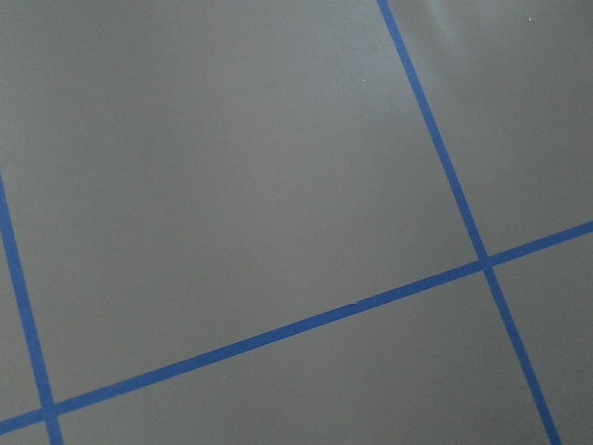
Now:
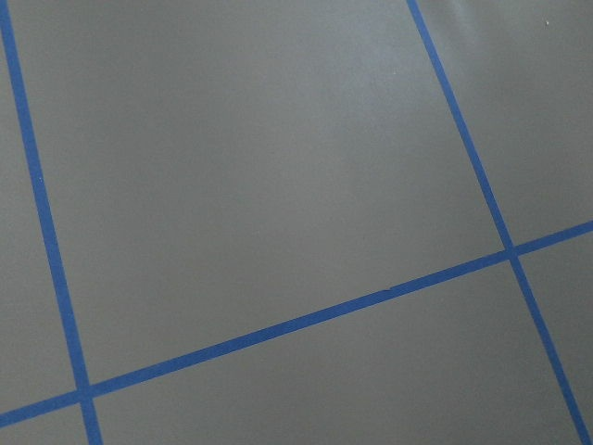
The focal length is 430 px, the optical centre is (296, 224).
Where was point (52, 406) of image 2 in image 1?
[18, 425]
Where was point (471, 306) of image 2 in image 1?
[441, 319]
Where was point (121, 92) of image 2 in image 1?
[83, 108]
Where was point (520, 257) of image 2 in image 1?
[494, 267]
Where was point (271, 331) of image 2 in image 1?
[235, 348]
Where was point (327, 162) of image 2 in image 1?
[293, 174]
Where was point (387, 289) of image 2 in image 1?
[354, 304]
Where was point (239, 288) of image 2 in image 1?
[202, 305]
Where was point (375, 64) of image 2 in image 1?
[344, 71]
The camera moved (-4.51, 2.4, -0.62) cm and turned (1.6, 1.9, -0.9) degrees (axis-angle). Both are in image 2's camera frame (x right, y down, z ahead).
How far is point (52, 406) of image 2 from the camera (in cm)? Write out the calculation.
Same point in image 1: (18, 425)
Lens distortion: small
With the camera's turn undone = (18, 425) rotated by (-1.6, -1.9, 0.9) degrees = (-10, 440)
Disparity in x = -10 - 52 = -62 px
Pixels from centre = -10 - 296 = -306 px
Depth = (focal length * move right - pixels from centre * move ahead) / disparity = (430 * (-4.51) - (-306) * (-0.62)) / (-62) = (-1939.3 - 189.72) / (-62) = -2129.02 / (-62) = 34.3 cm
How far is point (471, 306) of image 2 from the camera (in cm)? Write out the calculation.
Same point in image 1: (441, 319)
Lens distortion: small
With the camera's turn undone = (441, 319) rotated by (-1.6, -1.9, 0.9) degrees = (425, 333)
Disparity in x = 425 - 471 = -46 px
Pixels from centre = 425 - 296 = 129 px
Depth = (focal length * move right - pixels from centre * move ahead) / disparity = (430 * (-4.51) - 129 * (-0.62)) / (-46) = (-1939.3 - (-79.98)) / (-46) = -1859.32 / (-46) = 40.4 cm
